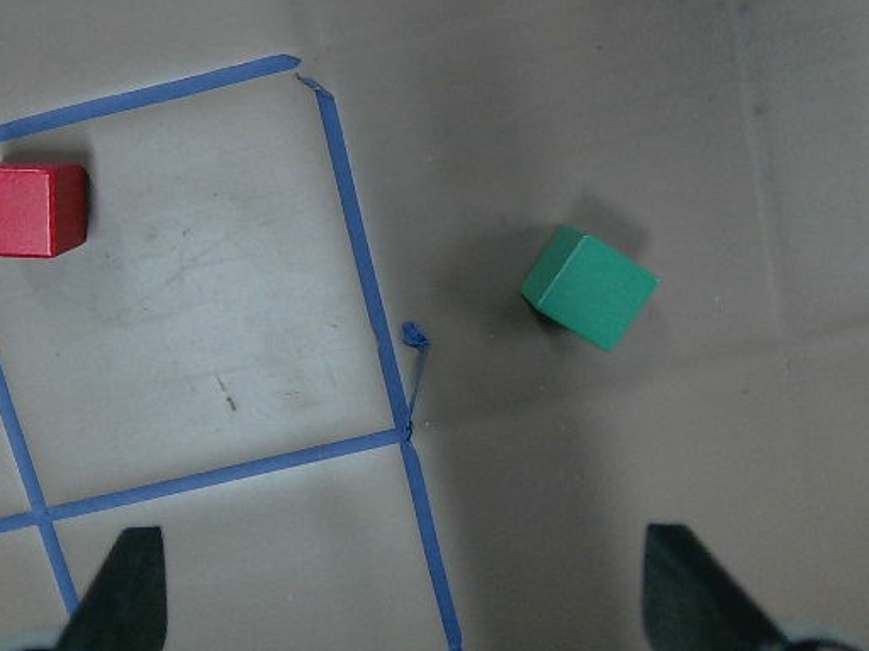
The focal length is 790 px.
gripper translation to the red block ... 187 mm left, then 54 mm up, then 268 mm forward
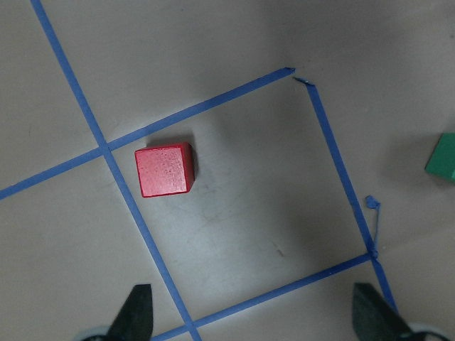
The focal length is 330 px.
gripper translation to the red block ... 78 mm left, then 43 mm up, then 173 mm forward
